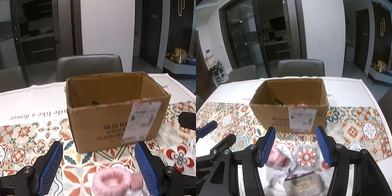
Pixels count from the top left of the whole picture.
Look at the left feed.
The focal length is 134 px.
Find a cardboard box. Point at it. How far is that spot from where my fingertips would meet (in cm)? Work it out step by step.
Where the fingertips would meet: pixel (98, 143), depth ≈ 13.1 cm
Cardboard box: pixel (117, 111), depth ≈ 26.7 cm
Forward = object depth − fingertip depth = 26.7 − 13.1 = 13.6 cm
Right of the fingertips ≈ 3.8 cm
Down from the fingertips ≈ -3.0 cm
Distance = √(forward² + right² + down²) = √(13.6² + 3.8² + (-3.0)²) = 14.4 cm
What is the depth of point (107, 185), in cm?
24.0
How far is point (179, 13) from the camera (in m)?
1.694
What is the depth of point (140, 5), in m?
2.623
